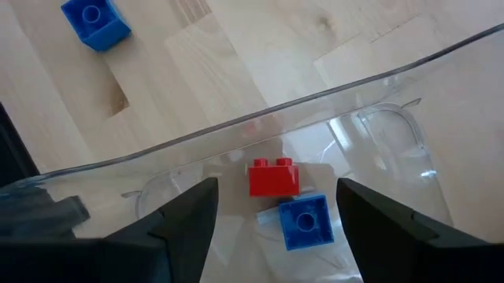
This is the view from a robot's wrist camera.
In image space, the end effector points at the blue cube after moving down.
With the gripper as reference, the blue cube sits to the right.
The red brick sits 5.8 centimetres from the gripper's fingertips.
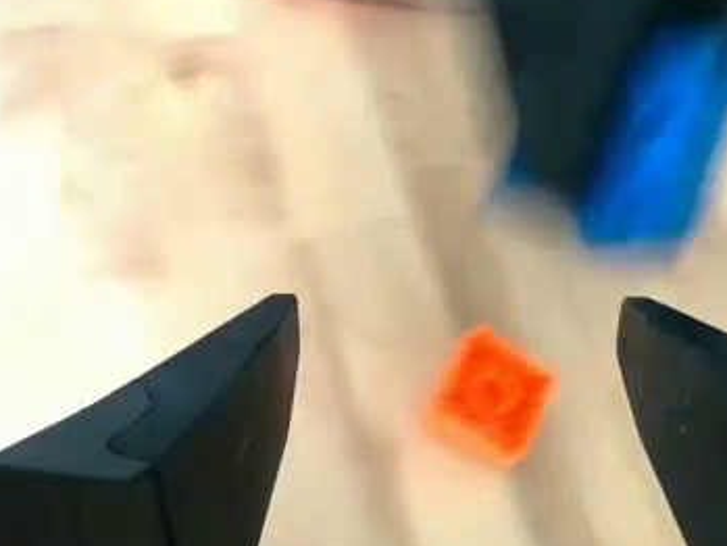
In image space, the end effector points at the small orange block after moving down.
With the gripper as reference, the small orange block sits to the right.
